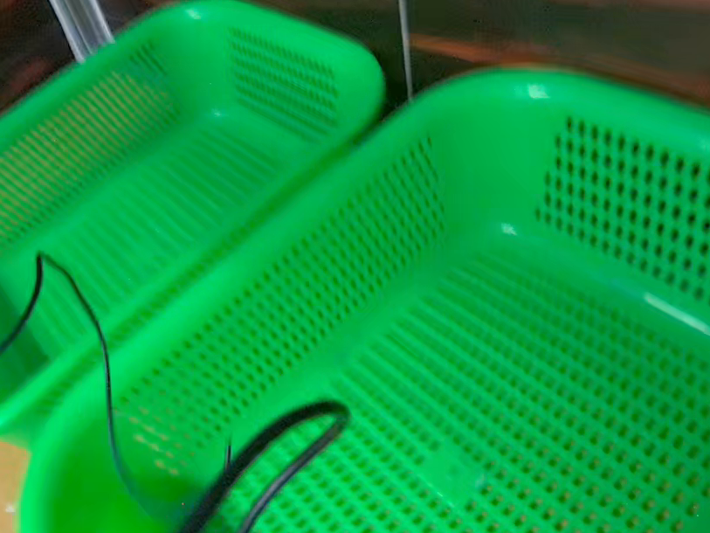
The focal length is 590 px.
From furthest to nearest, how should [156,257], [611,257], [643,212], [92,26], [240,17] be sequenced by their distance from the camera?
1. [92,26]
2. [240,17]
3. [156,257]
4. [611,257]
5. [643,212]

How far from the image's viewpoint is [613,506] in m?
0.316

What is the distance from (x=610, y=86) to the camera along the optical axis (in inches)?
14.34

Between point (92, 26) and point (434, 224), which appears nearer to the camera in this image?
point (434, 224)

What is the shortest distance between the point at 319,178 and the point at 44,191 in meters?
0.285

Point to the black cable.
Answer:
(301, 415)

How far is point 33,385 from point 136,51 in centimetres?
32.5

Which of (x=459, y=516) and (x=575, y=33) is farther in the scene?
(x=575, y=33)

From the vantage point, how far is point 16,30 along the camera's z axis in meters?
0.637

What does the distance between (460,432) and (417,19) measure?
24.8cm

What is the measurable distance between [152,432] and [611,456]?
0.776ft

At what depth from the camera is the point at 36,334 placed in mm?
423

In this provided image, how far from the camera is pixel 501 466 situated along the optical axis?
33.2 cm

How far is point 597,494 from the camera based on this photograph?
12.60 inches

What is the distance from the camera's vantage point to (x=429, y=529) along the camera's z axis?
317mm

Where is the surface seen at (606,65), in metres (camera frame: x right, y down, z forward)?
(0.128, -0.101, 0.365)

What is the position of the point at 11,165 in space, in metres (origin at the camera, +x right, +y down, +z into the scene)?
(-0.293, -0.082, 0.453)

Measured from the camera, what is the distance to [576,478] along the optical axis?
12.83 inches
